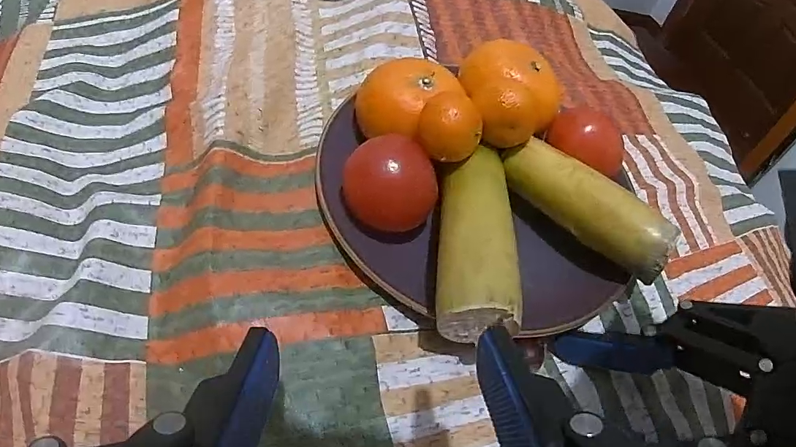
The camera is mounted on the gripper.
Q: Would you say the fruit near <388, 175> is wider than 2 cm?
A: Yes
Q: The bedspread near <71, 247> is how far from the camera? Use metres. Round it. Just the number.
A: 0.20
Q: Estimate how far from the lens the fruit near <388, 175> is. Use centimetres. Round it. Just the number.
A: 20
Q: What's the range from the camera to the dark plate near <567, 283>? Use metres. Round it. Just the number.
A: 0.22
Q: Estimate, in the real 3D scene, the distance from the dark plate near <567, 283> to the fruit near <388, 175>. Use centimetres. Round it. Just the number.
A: 11
